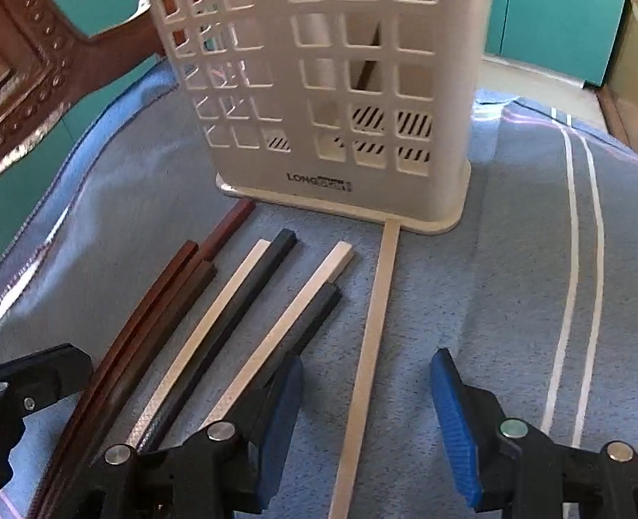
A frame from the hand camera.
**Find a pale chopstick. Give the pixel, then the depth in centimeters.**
(369, 352), 12.9 cm

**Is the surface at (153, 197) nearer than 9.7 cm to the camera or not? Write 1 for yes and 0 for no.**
0

